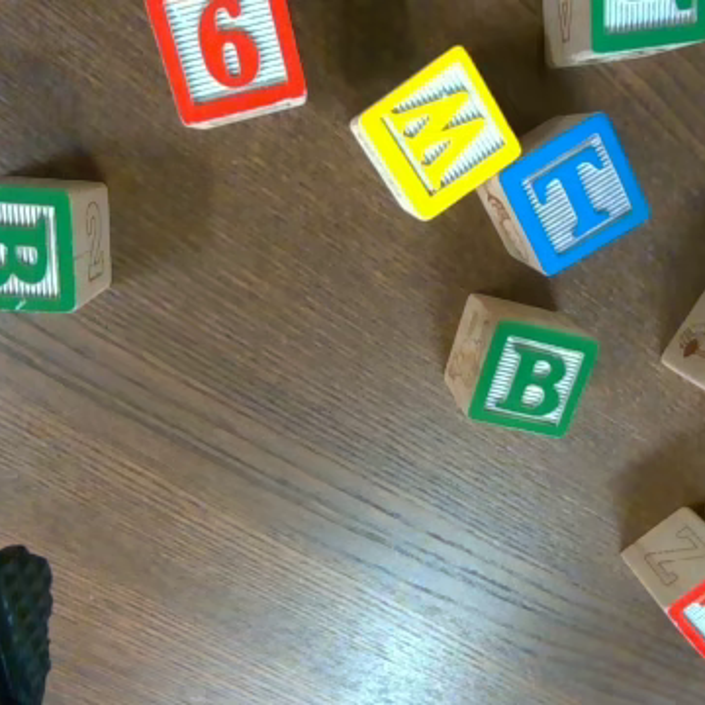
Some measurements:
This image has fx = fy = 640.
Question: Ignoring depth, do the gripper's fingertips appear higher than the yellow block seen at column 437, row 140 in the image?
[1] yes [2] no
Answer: [2]

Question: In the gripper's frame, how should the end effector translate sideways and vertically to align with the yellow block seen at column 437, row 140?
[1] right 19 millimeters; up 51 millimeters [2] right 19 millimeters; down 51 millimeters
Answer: [1]

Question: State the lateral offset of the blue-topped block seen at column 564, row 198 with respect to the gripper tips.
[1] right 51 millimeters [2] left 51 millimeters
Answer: [1]

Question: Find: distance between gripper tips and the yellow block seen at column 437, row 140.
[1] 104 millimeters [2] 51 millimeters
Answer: [1]

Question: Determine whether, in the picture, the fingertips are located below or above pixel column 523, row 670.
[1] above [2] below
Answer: [1]

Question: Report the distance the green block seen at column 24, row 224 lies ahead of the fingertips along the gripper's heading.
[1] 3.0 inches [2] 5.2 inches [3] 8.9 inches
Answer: [1]

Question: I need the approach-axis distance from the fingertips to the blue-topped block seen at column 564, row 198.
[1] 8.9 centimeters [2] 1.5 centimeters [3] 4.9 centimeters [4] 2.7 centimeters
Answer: [1]

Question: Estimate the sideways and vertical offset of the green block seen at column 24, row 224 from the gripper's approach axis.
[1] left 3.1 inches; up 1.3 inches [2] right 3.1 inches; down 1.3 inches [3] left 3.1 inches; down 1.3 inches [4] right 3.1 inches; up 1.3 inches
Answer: [1]

